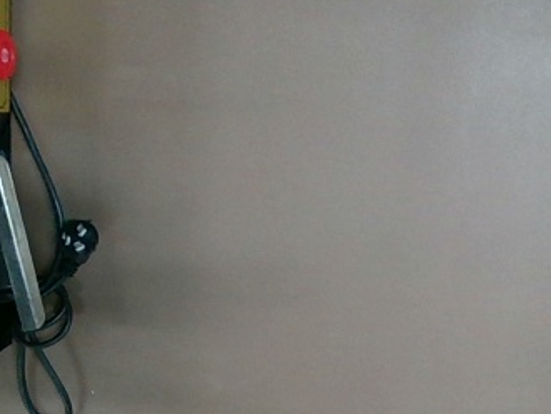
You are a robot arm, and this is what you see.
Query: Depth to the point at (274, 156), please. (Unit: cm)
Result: Around 61 centimeters
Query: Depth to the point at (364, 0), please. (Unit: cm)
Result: Around 58 centimeters
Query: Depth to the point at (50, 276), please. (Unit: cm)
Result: Around 64 centimeters
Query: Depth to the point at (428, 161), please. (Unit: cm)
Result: Around 59 centimeters
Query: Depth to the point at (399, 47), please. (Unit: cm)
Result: Around 58 centimeters
